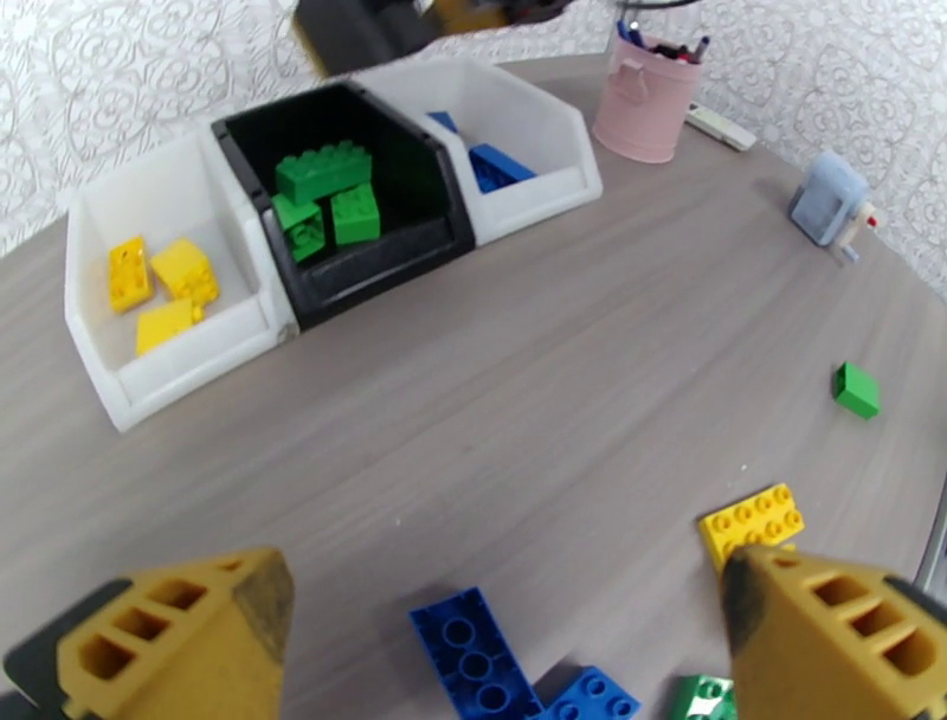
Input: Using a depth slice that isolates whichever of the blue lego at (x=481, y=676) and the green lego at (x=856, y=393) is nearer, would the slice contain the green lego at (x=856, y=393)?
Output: no
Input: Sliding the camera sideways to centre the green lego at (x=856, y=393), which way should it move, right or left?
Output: right
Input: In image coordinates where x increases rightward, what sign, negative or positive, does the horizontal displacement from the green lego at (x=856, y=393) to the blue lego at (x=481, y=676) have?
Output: negative
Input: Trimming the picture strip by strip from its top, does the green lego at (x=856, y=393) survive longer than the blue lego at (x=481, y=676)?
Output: no
